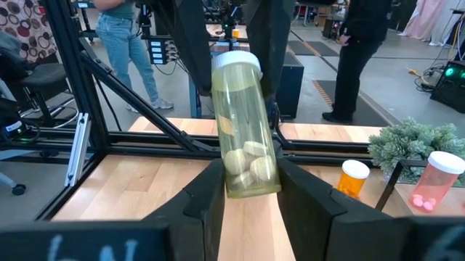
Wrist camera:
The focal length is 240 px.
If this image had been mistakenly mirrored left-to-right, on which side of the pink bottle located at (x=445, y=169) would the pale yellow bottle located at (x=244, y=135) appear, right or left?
right

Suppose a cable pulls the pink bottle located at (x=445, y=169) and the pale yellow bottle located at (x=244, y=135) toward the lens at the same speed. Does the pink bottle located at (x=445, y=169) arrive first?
no

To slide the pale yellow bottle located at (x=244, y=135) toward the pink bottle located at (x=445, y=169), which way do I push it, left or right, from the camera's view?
right

